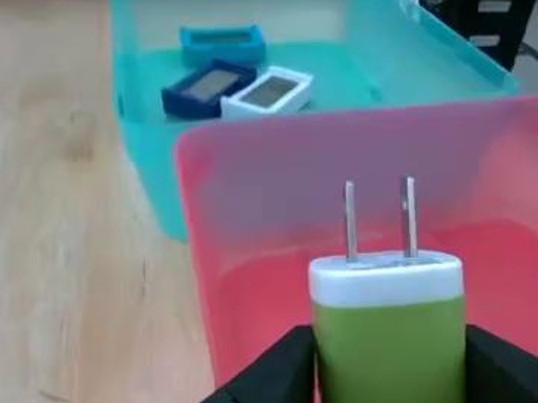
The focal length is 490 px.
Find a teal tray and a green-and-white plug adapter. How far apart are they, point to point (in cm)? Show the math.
Teal tray: pixel (349, 33), depth ~ 40.8 cm
Green-and-white plug adapter: pixel (385, 294), depth ~ 8.9 cm
Offset in the image plane ~ 19.5 cm
Depth offset = 40.8 - 8.9 = 31.9 cm
Distance = sqrt(offset in the image plane**2 + depth offset**2) = sqrt(19.5**2 + 31.9**2) = 37.4 cm
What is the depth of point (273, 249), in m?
0.23
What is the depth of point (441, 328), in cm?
9.0
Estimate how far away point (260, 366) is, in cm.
8.4
